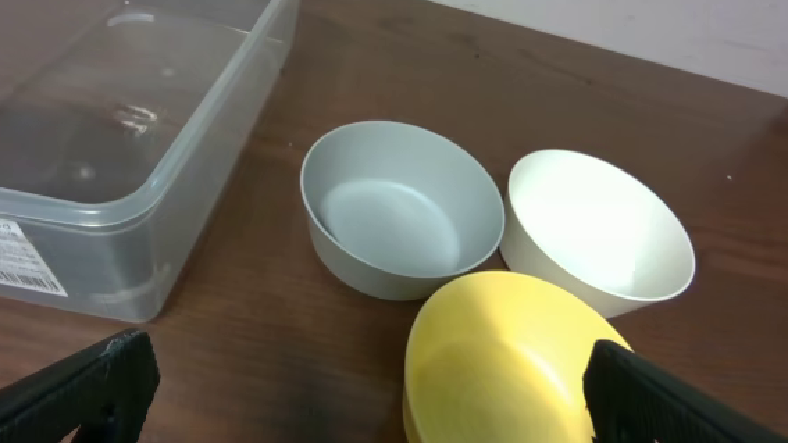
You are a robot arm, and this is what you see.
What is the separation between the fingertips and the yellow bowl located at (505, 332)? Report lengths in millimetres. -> 178 millimetres.
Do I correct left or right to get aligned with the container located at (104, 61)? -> Left.
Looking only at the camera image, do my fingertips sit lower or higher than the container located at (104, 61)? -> Lower.
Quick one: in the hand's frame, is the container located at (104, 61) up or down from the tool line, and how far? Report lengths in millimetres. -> Up 28 millimetres.
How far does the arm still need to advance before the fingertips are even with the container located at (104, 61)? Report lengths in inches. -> 12.2 inches.
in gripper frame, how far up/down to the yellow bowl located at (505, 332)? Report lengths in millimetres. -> Down 96 millimetres.
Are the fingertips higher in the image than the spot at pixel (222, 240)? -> No.
